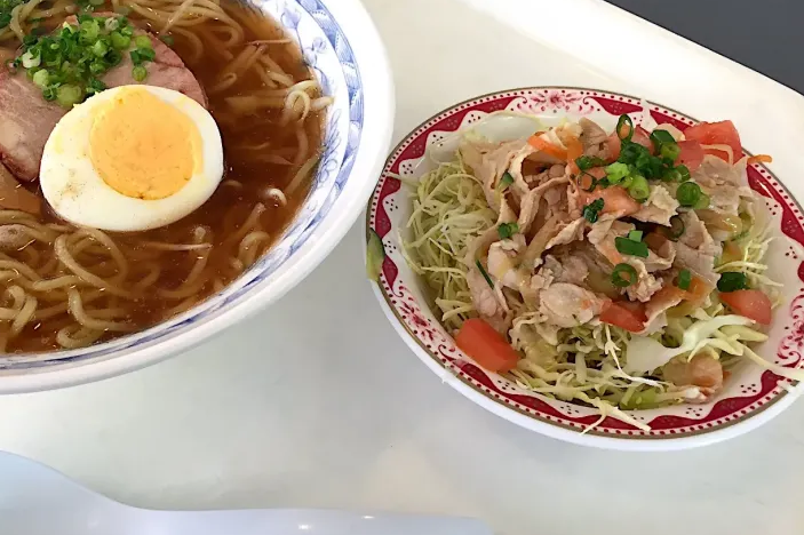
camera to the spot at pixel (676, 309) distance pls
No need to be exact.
329 mm.
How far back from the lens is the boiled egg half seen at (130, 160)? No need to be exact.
328 mm.
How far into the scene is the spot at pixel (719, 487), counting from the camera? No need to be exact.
298 mm.
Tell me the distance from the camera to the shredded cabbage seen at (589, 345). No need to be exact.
330 mm.
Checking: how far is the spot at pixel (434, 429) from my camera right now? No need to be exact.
313 mm.
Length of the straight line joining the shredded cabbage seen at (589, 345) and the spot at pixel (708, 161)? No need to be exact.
67 mm.
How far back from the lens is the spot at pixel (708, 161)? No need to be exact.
340 mm.
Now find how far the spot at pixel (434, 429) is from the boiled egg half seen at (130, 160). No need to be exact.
114 mm.
